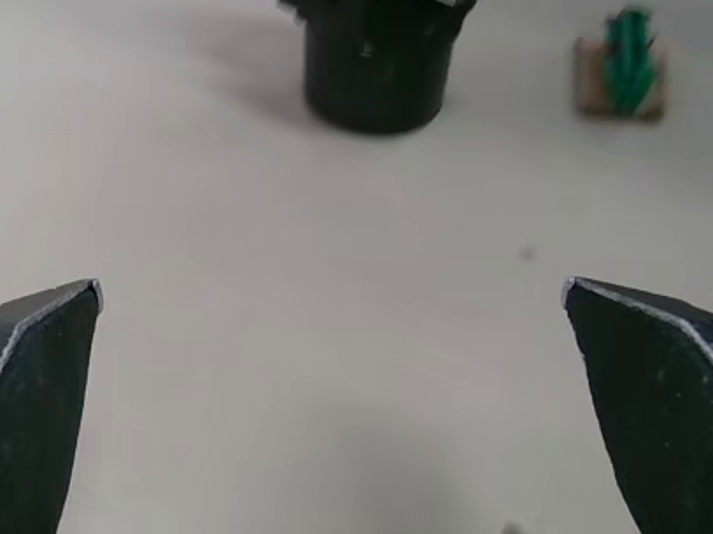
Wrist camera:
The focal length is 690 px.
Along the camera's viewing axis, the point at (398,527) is 0.133 metres out.
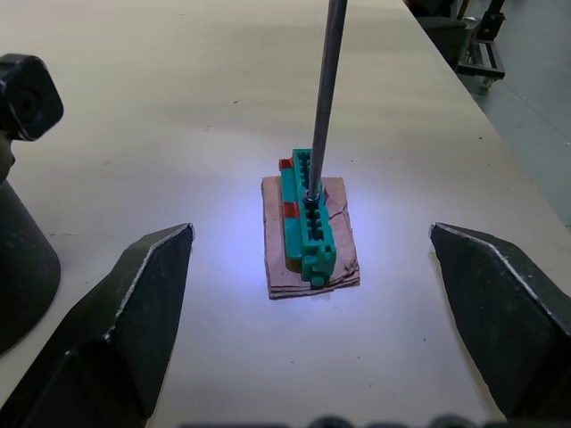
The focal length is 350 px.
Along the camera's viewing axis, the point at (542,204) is 0.123 metres out.
